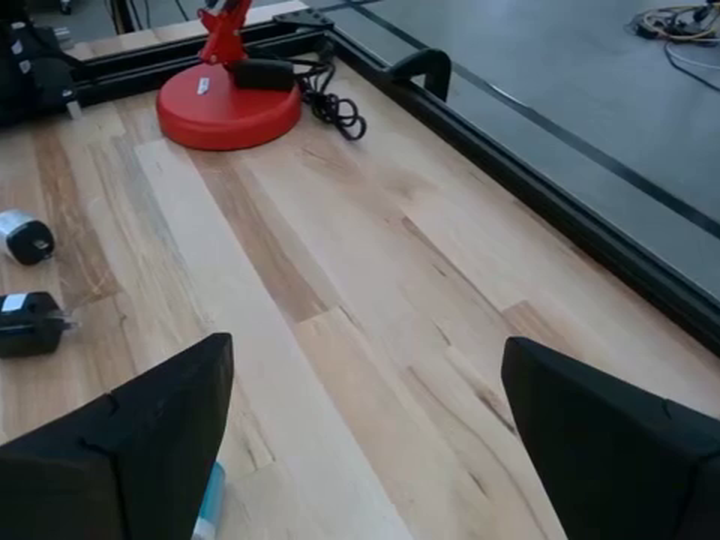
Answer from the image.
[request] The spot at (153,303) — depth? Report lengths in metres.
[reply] I'd say 0.331 metres.
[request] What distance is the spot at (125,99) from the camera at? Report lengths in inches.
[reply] It's roughly 20.7 inches from the lens.
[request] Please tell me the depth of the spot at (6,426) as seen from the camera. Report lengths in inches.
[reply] Roughly 10.4 inches.
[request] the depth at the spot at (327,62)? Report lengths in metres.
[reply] Looks like 0.548 metres.
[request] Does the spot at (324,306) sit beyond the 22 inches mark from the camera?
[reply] no
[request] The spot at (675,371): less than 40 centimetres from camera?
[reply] yes
